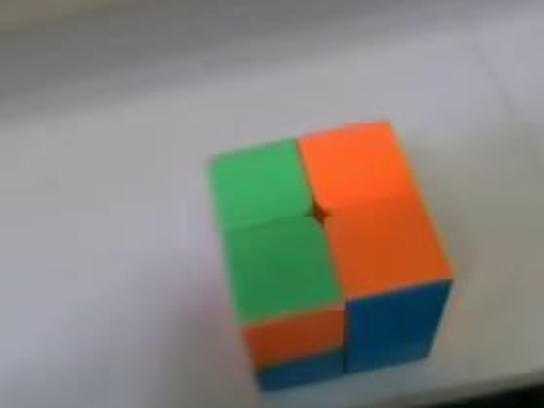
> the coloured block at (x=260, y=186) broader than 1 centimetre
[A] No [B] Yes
B
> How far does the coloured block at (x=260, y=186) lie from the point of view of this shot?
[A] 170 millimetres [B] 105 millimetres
A
